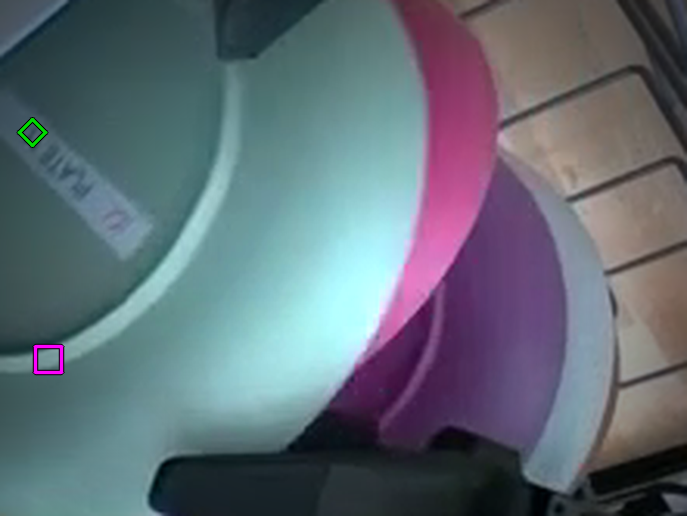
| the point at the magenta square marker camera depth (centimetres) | 25 |
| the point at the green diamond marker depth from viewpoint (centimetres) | 26 |
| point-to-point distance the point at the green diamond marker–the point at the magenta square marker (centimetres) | 6 |
